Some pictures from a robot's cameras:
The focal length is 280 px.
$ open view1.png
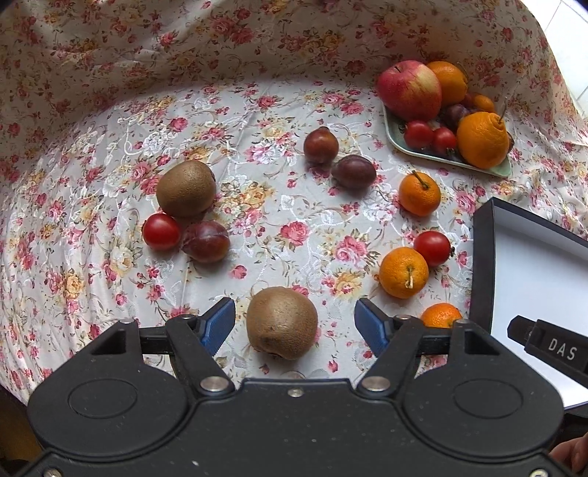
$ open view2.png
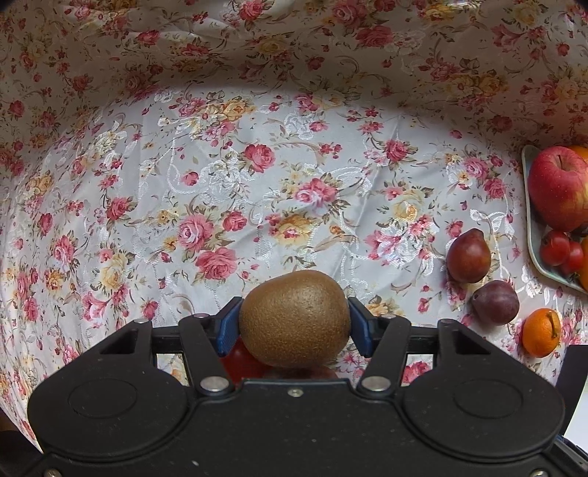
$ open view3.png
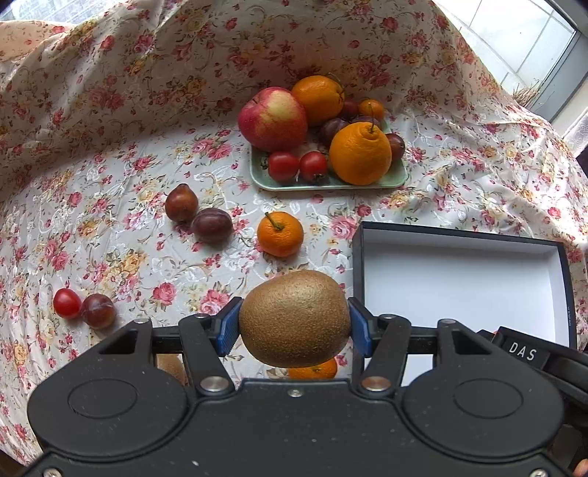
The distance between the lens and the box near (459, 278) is 26.4 cm.
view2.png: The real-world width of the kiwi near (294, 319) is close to 5.4 cm.
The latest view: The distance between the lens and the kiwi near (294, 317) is 11.4 cm.
